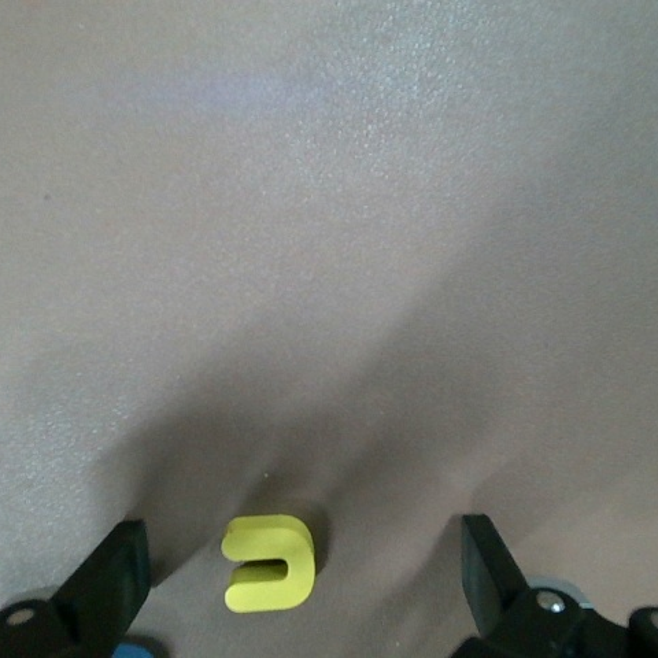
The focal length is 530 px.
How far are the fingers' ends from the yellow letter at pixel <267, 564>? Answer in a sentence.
Distance from the claw tips to the yellow letter at pixel <267, 564> is estimated at 2.1 cm.
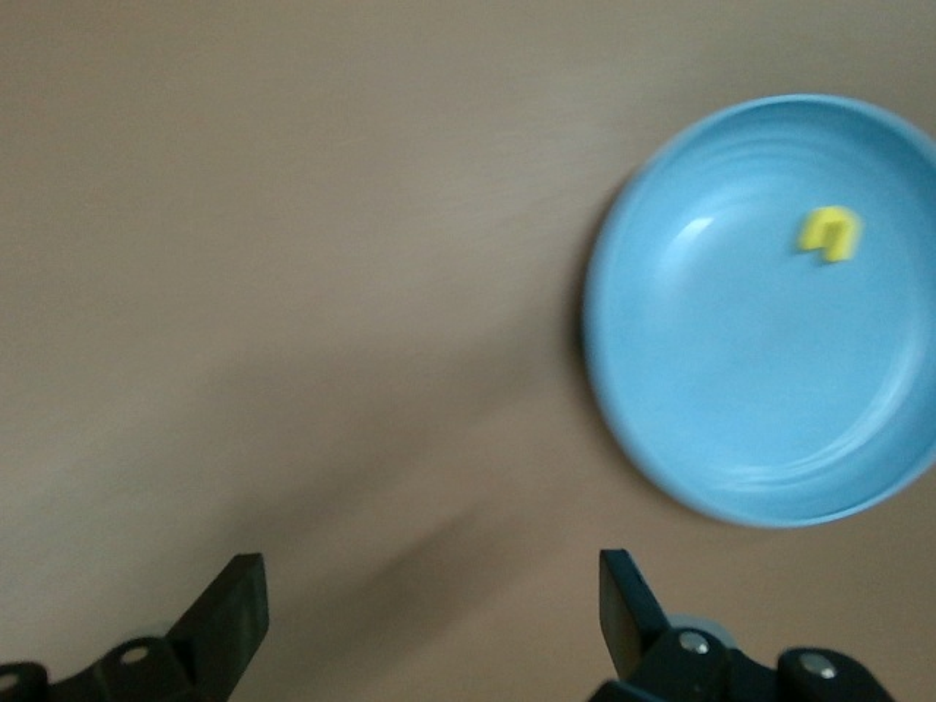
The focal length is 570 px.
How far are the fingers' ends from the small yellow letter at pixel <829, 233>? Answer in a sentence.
Distance from the claw tips to the small yellow letter at pixel <829, 233> is estimated at 24.4 cm.
